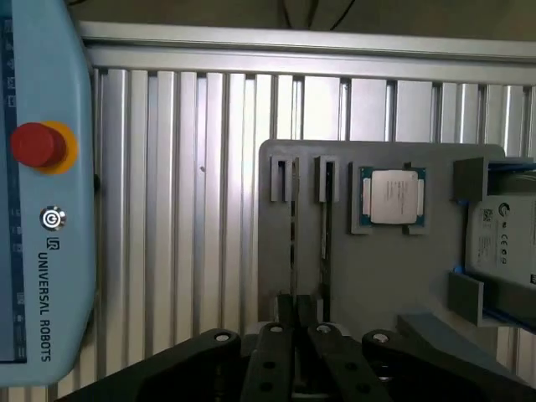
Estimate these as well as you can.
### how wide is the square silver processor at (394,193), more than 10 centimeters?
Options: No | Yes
No

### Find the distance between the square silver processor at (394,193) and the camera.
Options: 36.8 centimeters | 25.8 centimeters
25.8 centimeters

